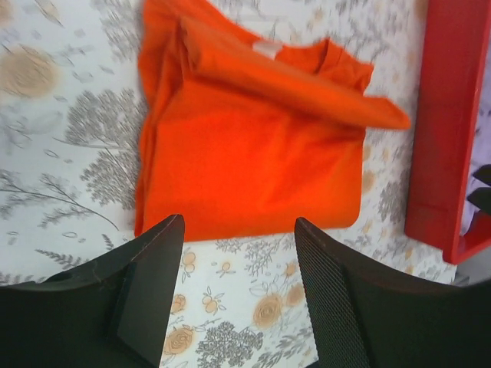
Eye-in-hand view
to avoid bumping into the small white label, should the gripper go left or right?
left
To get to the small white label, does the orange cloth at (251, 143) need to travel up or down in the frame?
up
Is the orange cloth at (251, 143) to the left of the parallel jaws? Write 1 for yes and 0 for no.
0
